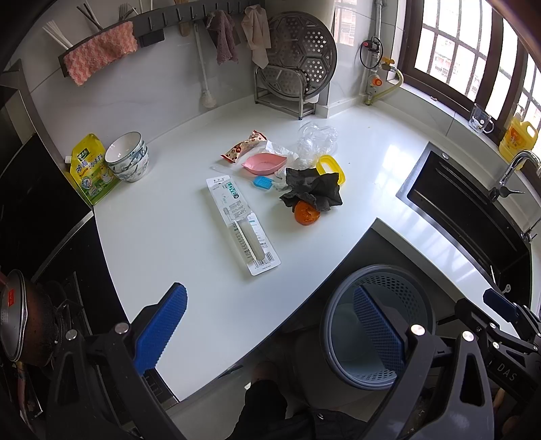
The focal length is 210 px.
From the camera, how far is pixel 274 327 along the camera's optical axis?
0.28 metres

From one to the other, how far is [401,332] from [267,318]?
0.25m

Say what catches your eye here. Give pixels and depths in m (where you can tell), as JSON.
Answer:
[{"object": "white counter", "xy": [189, 271], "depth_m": 0.331}, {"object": "pot", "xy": [24, 322]}, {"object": "orange peel", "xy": [306, 213], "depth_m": 0.357}, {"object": "snack wrapper", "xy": [243, 146], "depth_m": 0.480}, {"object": "yellow lid", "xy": [333, 168]}, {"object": "toothbrush package", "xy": [242, 225], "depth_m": 0.357}]

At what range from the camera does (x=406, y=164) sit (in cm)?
48.6

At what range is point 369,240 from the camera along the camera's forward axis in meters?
0.45

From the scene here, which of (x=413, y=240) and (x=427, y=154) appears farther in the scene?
(x=427, y=154)

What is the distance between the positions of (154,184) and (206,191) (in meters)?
0.16

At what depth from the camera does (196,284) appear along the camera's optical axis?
0.32 metres

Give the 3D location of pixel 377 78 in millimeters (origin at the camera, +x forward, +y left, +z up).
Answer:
(565, -413, 570)

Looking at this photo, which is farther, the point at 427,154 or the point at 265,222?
the point at 427,154

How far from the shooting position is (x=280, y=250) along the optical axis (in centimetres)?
35.1

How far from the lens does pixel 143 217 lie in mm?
401

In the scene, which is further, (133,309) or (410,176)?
(410,176)

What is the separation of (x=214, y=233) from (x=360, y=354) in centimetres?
51.8

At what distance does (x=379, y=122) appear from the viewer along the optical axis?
624 millimetres

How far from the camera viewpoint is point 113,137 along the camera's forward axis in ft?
1.36

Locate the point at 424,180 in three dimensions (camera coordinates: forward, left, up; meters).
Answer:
(0.629, -0.604, 0.181)

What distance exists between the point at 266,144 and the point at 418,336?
1.618ft
